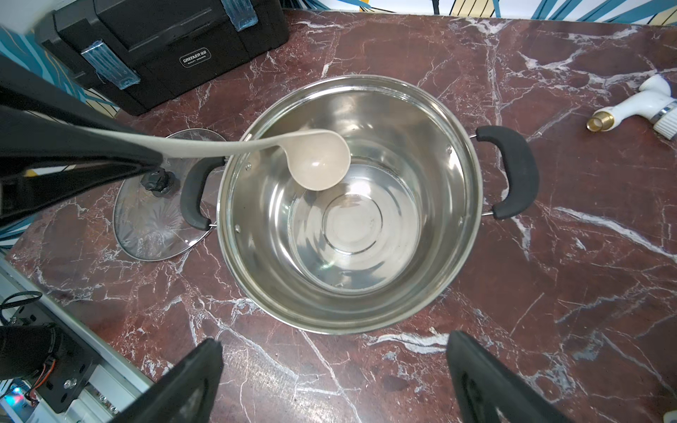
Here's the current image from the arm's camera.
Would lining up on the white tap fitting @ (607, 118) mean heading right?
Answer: Yep.
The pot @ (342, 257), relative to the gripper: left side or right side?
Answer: right
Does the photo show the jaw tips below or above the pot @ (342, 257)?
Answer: Below.
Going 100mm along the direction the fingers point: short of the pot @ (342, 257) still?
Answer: Yep.
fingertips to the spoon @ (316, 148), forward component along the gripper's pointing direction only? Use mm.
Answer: 245
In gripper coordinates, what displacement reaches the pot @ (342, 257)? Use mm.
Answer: right 11, down 115 and forward 202
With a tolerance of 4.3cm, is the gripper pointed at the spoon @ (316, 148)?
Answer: Yep.
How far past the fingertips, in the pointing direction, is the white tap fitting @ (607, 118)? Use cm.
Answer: 25.5
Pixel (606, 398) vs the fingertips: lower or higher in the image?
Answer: Lower.
